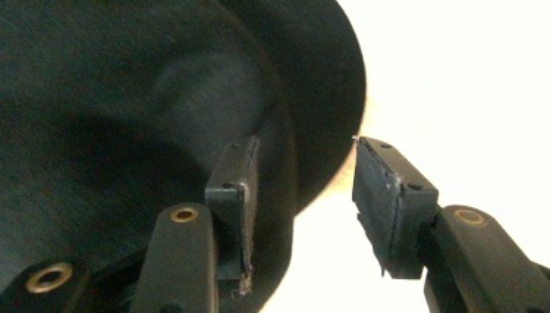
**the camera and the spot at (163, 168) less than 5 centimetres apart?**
No

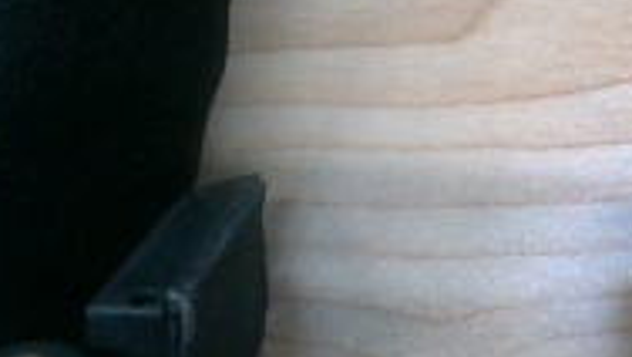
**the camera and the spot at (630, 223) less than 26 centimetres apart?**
Yes

